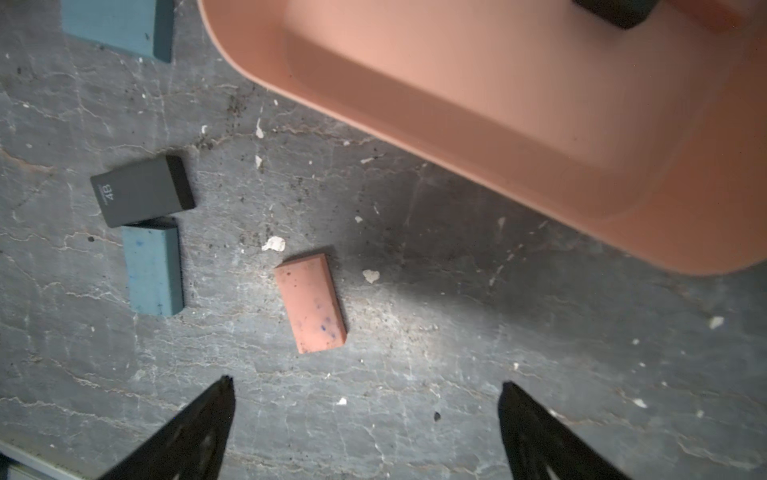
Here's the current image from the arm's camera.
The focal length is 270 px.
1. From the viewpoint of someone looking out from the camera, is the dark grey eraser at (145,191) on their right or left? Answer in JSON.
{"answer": "left"}
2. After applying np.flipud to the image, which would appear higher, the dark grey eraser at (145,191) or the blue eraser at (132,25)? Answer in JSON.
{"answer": "the dark grey eraser"}
